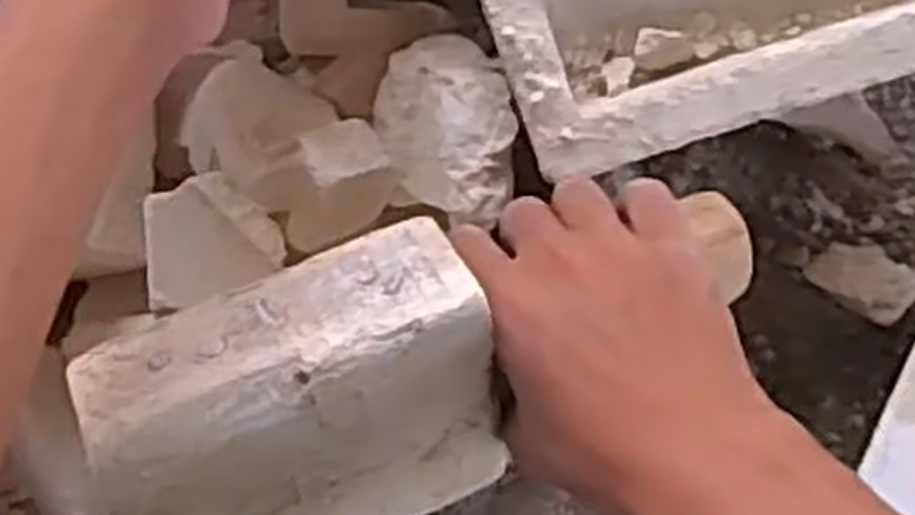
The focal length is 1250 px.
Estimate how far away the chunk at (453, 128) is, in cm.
52.4
